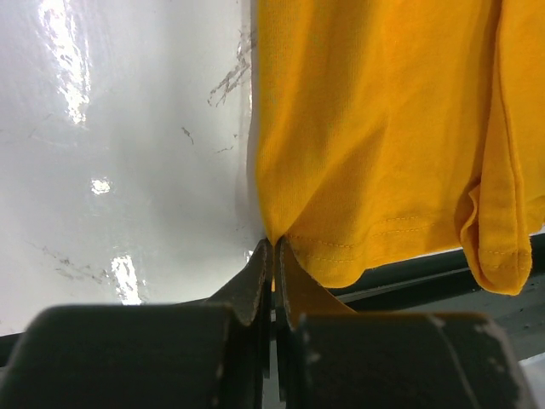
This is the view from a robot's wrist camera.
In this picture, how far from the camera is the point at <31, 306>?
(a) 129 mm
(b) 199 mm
(a) 129 mm

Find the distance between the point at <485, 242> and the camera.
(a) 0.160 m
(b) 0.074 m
(a) 0.160 m

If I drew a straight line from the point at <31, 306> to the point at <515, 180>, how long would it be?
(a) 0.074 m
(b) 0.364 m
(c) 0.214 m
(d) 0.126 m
(c) 0.214 m

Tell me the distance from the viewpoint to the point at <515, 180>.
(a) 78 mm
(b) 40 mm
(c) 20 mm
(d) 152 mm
(d) 152 mm

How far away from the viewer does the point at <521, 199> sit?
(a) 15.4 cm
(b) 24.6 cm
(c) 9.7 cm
(a) 15.4 cm

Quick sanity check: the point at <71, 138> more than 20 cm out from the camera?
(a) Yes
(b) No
(b) No

